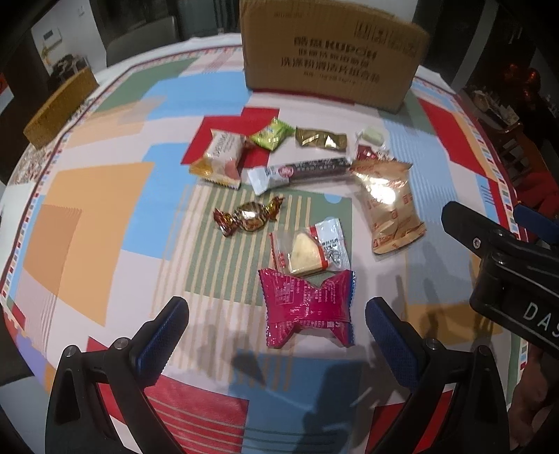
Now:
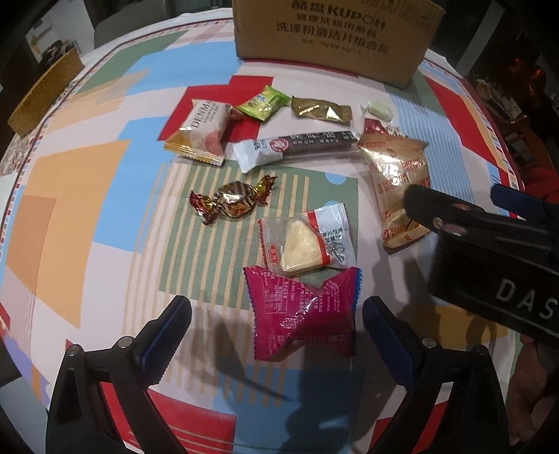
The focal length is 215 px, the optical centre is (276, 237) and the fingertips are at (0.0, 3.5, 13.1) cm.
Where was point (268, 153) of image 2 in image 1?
[277, 178]
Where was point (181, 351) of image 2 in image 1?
[203, 343]
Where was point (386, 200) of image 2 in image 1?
[374, 215]
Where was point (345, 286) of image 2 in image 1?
[340, 284]
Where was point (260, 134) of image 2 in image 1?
[269, 161]
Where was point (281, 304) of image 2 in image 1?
[289, 296]
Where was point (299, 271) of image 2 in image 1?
[303, 273]
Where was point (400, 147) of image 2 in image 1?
[387, 169]
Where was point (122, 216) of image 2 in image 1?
[151, 228]
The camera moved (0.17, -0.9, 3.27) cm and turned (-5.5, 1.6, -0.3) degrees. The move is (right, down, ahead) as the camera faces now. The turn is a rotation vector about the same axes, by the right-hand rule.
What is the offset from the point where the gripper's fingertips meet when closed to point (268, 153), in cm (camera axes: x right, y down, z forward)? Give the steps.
Same point in image 1: (277, 178)
Lens distortion: small
With the camera's turn undone = (277, 178) rotated by (5.5, -1.6, 0.3) degrees = (271, 155)
Parallax in x = 271 − 268 = 3 px, too small to triangulate
Estimated depth ≈ 14.4 cm
Right of the camera ≈ -0.6 cm
Down from the camera ≈ -5.9 cm
Offset = (right, down, depth) − fingertips = (-0.6, -5.9, 14.4) − (0.0, 3.5, 13.1) = (-0.6, -9.4, 1.3) cm
Between the fingers? no
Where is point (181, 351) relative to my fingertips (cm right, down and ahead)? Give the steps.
Same point in image 1: (203, 343)
Lens distortion: too large to triangulate
Estimated depth ≈ 11.9 cm
Right of the camera ≈ -6.4 cm
Down from the camera ≈ 7.7 cm
Offset = (right, down, depth) − fingertips = (-6.4, 7.7, 11.9) − (0.0, 3.5, 13.1) = (-6.4, 4.2, -1.2) cm
Between the fingers? no
